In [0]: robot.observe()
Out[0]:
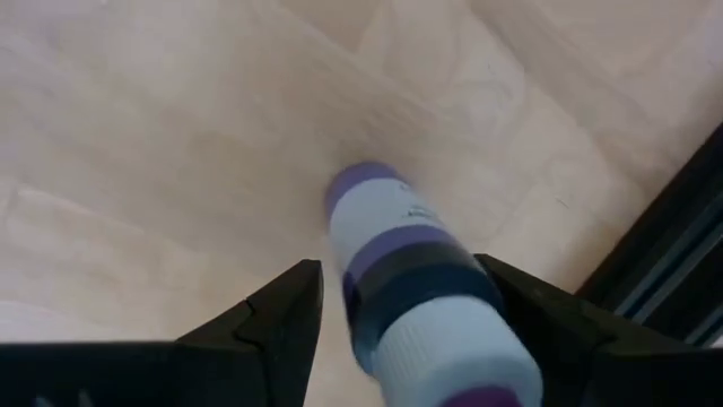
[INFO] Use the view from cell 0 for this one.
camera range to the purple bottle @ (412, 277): 76 mm
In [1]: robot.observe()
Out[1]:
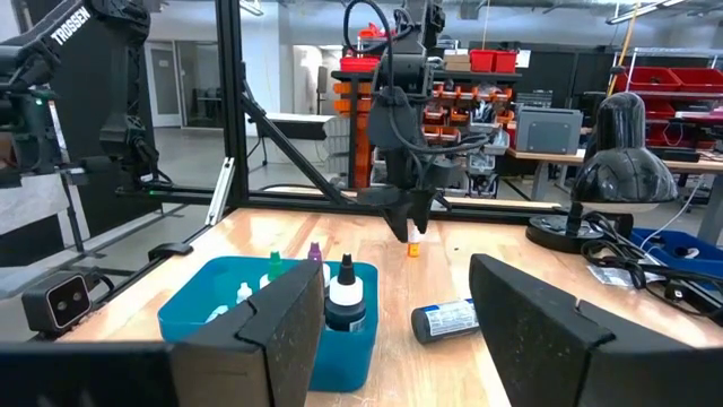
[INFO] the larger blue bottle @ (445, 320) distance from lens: 380 mm
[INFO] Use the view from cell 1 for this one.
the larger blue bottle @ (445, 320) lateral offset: right 75 mm
